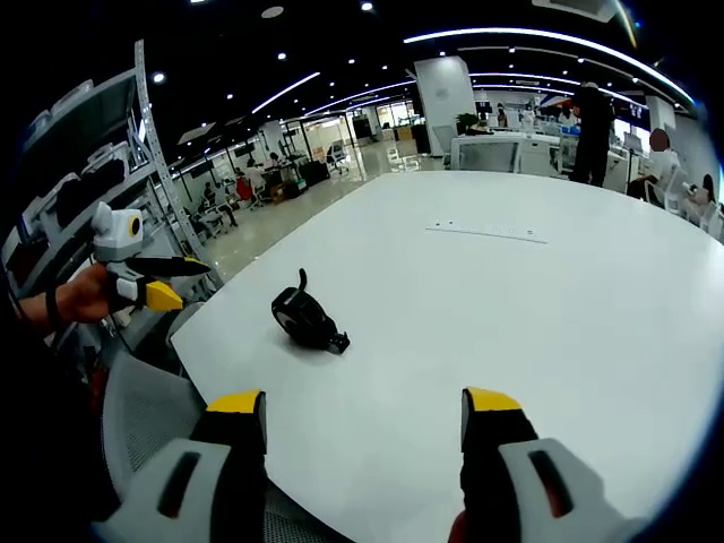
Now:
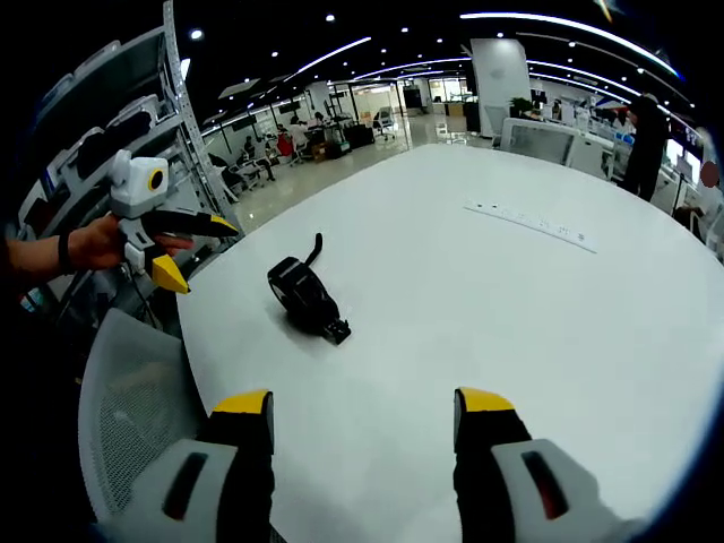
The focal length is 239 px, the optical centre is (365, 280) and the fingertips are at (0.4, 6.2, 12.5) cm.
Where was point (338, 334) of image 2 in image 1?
[340, 345]
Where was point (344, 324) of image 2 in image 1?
[343, 336]
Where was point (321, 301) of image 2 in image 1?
[322, 321]
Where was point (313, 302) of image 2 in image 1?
[316, 322]
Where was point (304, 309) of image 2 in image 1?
[310, 328]
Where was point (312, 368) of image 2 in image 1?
[319, 379]
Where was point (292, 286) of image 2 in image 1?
[297, 310]
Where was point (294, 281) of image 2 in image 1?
[298, 305]
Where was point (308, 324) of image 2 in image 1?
[312, 340]
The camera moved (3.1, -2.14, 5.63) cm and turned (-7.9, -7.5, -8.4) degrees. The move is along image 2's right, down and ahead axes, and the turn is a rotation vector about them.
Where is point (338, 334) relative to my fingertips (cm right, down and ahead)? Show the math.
In image 1: (340, 345)
Lens distortion: small
Corrected for the turn = (340, 345) rotated by (7.9, 7.5, 8.4) degrees = (365, 309)
Disparity in x = 365 - 338 = 27 px
Pixels from centre = 365 - 365 = 0 px
Depth = (focal length · move right - pixels from centre · move ahead) / disparity = (239 · 3.1 - 0 · 5.63) / 27 = (740.9 - 0) / 27 = 740.9 / 27 = 27.4 cm
Right of the camera ≈ -3.2 cm
Down from the camera ≈ 6.4 cm
From the fingertips = (right, down, depth) - fingertips = (-3.2, 6.4, 27.4) - (0.4, 6.2, 12.5) = (-3.6, 0.2, 14.9) cm
If I closed now, would that point be between the fingertips? no
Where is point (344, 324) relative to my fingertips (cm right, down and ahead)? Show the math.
In image 1: (343, 336)
Lens distortion: small
Corrected for the turn = (343, 336) rotated by (7.9, 7.5, 8.4) degrees = (369, 301)
Disparity in x = 369 - 344 = 25 px
Pixels from centre = 369 - 365 = 4 px
Depth = (focal length · move right - pixels from centre · move ahead) / disparity = (239 · 3.1 - 4 · 5.63) / 25 = (740.9 - 22.52) / 25 = 718.38 / 25 = 28.7 cm
Right of the camera = (x - centre x) · depth / focal length = (344 - 365) · 28.7 / 239 = -2.5 cm
Down from the camera = (y - centre y) · depth / focal length = (324 - 280) · 28.7 / 239 = 5.3 cm
From the fingertips = (right, down, depth) - fingertips = (-2.5, 5.3, 28.7) - (0.4, 6.2, 12.5) = (-2.9, -0.9, 16.2) cm
If I closed now, would that point be between the fingertips? no
